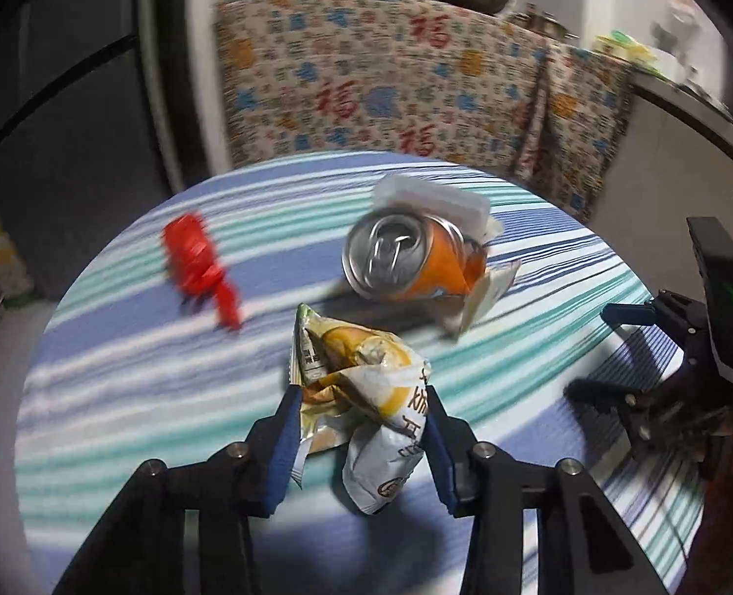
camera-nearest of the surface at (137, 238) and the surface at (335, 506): The surface at (335, 506)
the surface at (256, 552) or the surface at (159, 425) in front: The surface at (256, 552)
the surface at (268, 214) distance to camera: 282 millimeters
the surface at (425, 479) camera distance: 124 millimeters
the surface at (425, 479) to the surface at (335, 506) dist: 45 millimeters
